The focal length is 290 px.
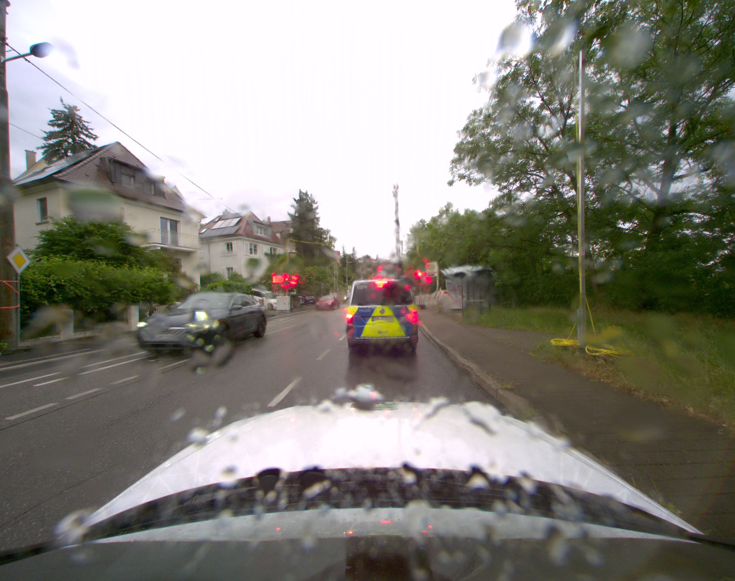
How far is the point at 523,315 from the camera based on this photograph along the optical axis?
12013 mm

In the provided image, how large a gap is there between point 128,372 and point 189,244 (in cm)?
2134

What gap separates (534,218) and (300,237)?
3810cm

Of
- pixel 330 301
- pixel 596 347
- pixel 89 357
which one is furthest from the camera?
pixel 330 301

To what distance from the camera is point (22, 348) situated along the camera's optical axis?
25.4 feet

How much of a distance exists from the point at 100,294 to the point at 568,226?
771 inches

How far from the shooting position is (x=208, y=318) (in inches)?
302

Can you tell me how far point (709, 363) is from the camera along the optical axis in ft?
13.4

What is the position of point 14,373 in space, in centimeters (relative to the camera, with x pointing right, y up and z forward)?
(-716, -167, 585)

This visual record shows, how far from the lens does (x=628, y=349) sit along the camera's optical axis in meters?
4.34

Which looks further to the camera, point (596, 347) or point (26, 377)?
point (26, 377)

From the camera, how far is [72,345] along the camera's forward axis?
8571 millimetres

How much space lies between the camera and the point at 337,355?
7.07 metres

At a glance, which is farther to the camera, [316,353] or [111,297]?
[111,297]

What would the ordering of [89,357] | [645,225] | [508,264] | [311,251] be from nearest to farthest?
[89,357] → [645,225] → [508,264] → [311,251]

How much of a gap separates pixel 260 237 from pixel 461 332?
111ft

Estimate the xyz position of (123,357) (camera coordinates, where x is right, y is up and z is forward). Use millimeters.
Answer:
(-6073, -1664, 7174)

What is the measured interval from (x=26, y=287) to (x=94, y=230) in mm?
6697

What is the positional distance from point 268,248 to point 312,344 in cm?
3329

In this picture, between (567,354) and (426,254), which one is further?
(426,254)

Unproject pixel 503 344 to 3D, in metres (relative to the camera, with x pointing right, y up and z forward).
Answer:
(3.57, -1.40, 7.46)

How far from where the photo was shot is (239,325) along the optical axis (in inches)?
350

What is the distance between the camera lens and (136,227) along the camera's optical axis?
20276 millimetres
